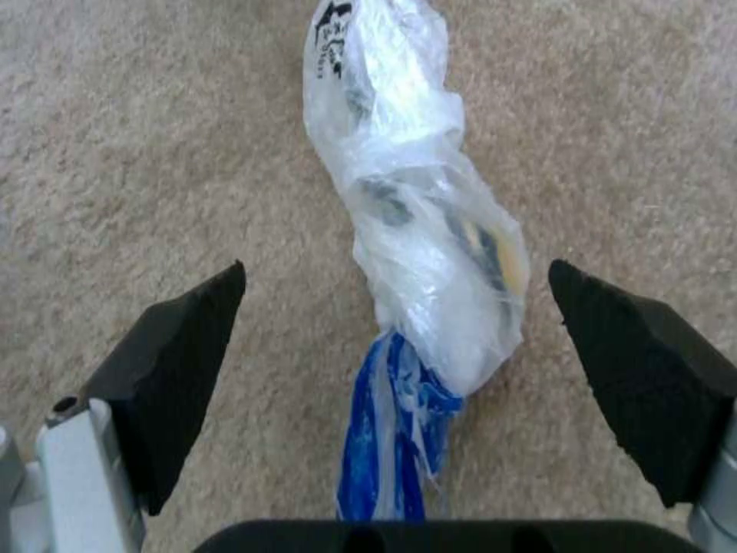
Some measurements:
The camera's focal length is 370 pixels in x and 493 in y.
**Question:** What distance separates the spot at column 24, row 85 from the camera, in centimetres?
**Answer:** 22.7

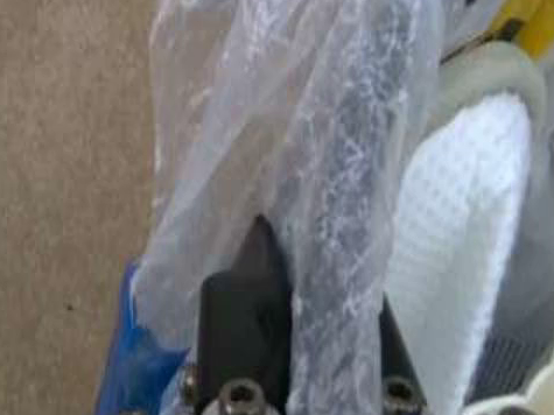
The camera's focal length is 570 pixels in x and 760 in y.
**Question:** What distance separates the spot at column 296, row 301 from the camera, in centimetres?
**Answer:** 9.7

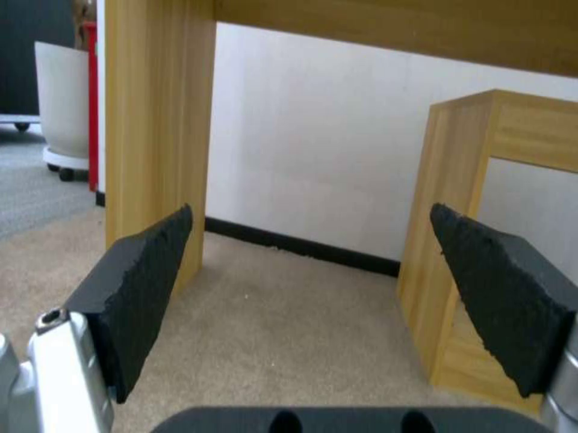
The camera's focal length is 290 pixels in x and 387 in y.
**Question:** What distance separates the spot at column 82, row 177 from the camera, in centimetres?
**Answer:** 152.9

